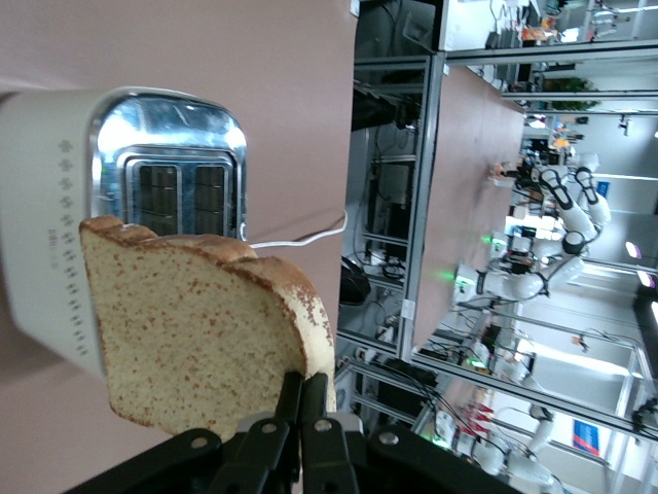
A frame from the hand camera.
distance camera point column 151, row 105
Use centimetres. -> 28.7 cm.
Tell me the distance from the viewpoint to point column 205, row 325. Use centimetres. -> 17.2 cm.
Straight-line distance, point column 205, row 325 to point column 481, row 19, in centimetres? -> 184.1 cm.
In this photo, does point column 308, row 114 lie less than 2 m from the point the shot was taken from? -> Yes.
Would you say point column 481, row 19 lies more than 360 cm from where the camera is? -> No.
